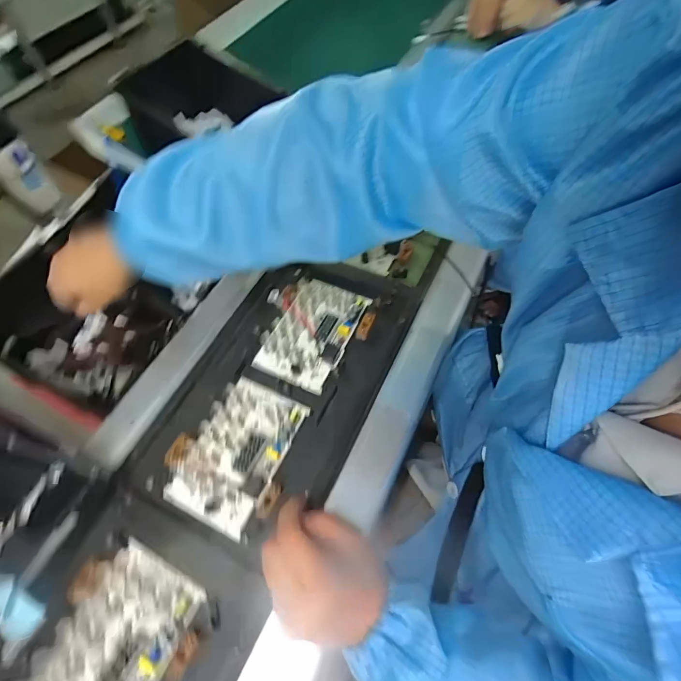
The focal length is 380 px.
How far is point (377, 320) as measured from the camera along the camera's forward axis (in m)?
0.452

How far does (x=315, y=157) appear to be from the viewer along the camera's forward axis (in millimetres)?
280

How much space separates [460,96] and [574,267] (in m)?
0.128

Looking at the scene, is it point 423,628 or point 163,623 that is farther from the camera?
point 163,623

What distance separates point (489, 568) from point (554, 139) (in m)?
0.433

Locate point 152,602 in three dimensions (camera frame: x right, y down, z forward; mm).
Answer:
(-159, 222, 321)

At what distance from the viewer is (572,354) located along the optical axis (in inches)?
8.29

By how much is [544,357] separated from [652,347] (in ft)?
0.334

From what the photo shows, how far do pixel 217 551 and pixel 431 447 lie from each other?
355mm

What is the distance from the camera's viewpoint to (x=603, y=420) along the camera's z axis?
212 mm

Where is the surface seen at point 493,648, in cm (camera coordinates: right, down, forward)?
(12.0, 24.2, 29.9)

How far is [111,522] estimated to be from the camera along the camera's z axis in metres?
0.347

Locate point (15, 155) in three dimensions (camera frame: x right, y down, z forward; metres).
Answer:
(-0.504, -0.287, 0.589)

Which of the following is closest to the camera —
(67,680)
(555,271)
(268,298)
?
(555,271)

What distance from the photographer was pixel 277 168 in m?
0.284

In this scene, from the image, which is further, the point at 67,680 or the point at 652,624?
the point at 67,680

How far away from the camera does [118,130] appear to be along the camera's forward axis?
1.800 ft

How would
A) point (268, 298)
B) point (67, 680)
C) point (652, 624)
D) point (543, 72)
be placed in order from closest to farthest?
point (652, 624), point (543, 72), point (67, 680), point (268, 298)

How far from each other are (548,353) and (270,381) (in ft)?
0.906

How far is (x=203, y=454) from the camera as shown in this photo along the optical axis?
37.5 cm

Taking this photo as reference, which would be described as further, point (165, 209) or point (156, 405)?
point (156, 405)

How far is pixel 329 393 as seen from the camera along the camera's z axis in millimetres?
410

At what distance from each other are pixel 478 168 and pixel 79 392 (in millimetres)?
534
